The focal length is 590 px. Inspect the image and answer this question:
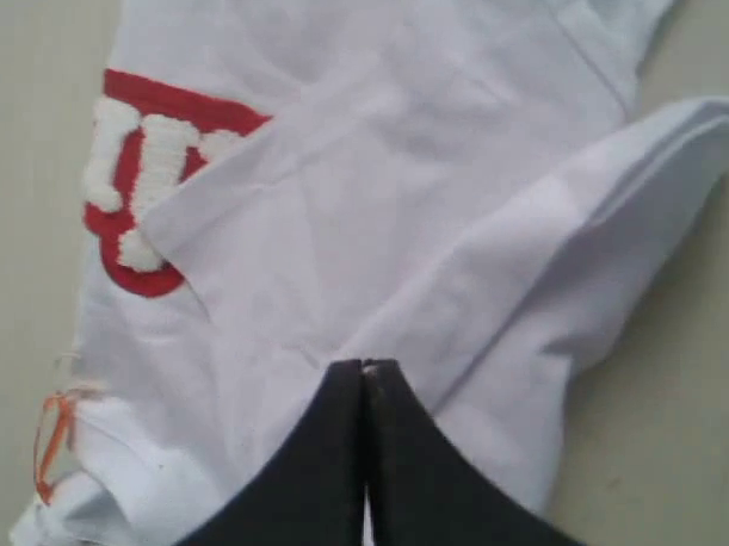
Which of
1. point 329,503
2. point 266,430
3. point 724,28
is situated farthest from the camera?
point 266,430

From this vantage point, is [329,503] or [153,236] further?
[153,236]

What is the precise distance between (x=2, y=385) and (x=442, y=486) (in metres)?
0.368

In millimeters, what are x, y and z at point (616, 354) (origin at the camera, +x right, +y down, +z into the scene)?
(77, 25, 183)

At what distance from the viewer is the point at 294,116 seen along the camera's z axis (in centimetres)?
21.6

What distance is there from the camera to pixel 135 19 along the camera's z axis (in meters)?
0.233

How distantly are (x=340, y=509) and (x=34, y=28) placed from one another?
1.085ft

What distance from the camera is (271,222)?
222mm

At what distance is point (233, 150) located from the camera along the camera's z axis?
22.4 cm

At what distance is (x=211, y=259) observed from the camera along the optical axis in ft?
0.777

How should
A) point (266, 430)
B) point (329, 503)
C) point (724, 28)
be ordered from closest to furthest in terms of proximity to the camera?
point (329, 503), point (724, 28), point (266, 430)

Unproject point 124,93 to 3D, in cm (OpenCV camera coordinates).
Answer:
(-9.6, -7.2, 23.3)

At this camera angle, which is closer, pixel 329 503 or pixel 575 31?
pixel 329 503

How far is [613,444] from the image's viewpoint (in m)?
0.188

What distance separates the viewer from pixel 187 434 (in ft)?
0.888

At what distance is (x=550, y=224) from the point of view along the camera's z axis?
0.502 feet

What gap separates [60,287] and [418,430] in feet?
0.949

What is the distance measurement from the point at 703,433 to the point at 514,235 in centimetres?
8.2

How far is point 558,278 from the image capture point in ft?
0.528

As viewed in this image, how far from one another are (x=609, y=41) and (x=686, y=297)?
7.6 cm

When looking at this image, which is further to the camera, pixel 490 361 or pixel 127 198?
pixel 127 198

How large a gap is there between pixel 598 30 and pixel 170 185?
16.1 cm

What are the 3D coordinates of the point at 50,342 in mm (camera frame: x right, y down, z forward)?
(-175, 39, 329)
